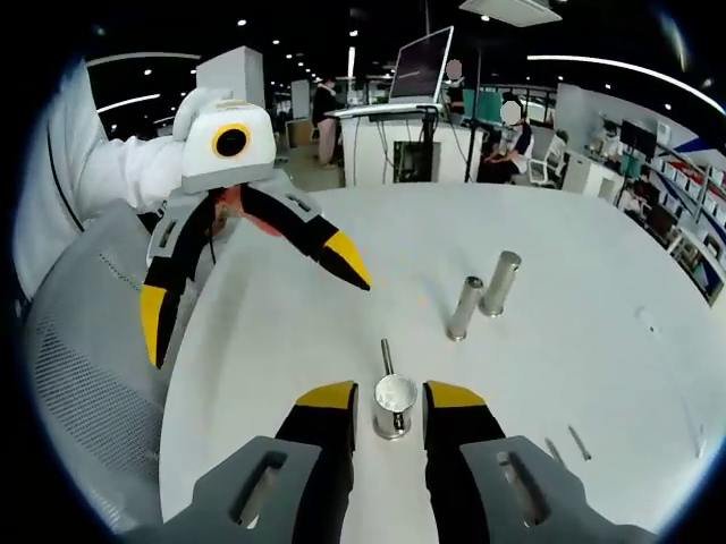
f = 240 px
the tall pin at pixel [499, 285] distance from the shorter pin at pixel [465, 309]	4.9 centimetres
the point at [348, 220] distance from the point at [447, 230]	15.0 centimetres
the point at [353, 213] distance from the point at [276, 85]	489.8 centimetres
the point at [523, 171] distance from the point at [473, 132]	74.1 centimetres
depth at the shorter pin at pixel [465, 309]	17.1 centimetres
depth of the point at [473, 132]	140.4 centimetres
